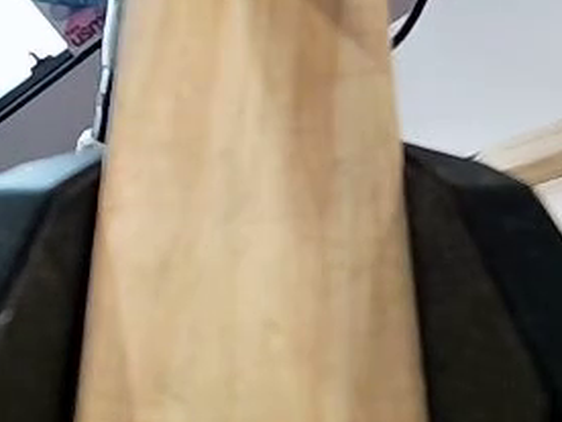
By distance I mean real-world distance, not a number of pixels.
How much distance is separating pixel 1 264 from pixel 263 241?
0.103 feet

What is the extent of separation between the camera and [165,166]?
0.081 m

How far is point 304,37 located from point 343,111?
1.2cm

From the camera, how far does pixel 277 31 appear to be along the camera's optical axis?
0.086 meters

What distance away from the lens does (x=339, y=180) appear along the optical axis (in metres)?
0.082

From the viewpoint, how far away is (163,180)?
0.264 ft

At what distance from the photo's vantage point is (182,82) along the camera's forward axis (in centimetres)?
8.4

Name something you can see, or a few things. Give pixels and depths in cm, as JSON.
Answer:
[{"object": "leg", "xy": [253, 133], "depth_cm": 8.3}]

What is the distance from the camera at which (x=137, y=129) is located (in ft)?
0.271

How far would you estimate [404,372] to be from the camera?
3.05 inches

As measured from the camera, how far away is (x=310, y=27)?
0.087 m

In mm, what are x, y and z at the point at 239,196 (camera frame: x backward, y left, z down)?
(-80, 5, -2)

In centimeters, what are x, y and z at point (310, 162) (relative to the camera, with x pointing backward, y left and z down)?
(-8.2, -0.4, -0.7)
